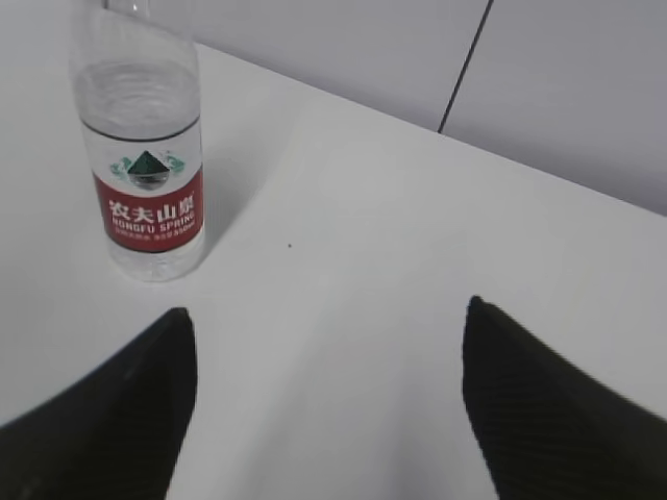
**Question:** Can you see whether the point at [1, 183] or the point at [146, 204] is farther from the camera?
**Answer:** point at [1, 183]

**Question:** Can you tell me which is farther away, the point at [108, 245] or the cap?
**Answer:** cap not visible

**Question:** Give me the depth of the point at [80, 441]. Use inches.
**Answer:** 2.7

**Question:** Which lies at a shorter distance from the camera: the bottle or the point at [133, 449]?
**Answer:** point at [133, 449]

